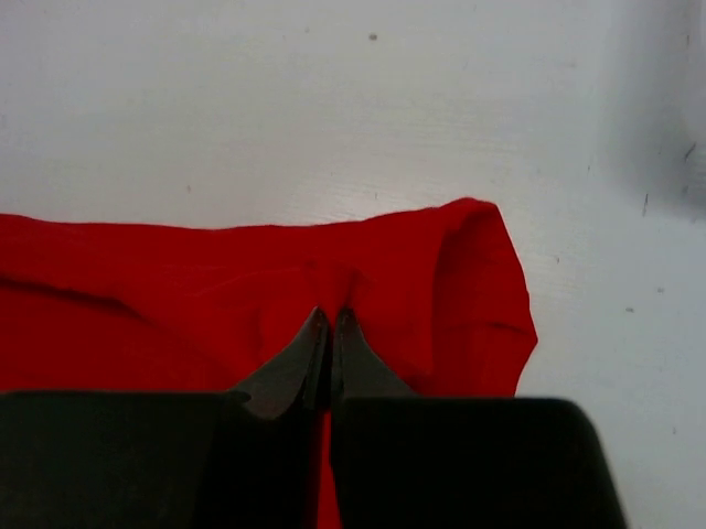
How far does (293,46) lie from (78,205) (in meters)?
0.224

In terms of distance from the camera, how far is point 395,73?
0.324m

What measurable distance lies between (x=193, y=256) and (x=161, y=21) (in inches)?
8.70

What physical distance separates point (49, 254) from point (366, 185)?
0.253m

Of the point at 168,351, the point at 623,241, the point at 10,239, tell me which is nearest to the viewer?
the point at 623,241

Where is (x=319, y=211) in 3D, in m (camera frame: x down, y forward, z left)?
(-0.044, 0.319, 0.025)

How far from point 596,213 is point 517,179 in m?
0.054

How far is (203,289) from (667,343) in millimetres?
300

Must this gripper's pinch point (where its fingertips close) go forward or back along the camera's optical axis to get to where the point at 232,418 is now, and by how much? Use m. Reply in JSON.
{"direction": "back", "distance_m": 0.112}

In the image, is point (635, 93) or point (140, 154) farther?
point (140, 154)

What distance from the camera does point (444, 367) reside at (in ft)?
0.899

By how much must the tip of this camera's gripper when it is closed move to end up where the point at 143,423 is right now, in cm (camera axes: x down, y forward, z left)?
(-0.5, -11.7, 0.9)

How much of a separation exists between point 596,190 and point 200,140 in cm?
29.7

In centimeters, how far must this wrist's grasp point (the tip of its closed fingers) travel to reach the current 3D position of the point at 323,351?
4.4

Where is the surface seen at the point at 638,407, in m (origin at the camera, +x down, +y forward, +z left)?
(0.082, 0.258, -0.172)

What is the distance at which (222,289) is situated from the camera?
293 millimetres

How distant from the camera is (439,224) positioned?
28.7cm

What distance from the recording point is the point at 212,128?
1.144 feet

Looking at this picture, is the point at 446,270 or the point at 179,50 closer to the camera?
the point at 446,270

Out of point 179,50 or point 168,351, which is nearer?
point 168,351

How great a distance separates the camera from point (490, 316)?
0.919 feet

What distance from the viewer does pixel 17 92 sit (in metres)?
0.397

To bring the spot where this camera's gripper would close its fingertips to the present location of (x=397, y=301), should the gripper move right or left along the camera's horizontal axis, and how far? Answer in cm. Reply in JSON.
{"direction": "right", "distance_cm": 3.3}

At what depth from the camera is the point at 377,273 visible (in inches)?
10.85

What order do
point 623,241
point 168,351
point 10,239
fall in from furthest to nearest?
1. point 10,239
2. point 168,351
3. point 623,241

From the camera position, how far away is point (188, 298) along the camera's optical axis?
294 millimetres

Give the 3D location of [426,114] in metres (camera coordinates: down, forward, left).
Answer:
(-0.115, 0.314, -0.053)
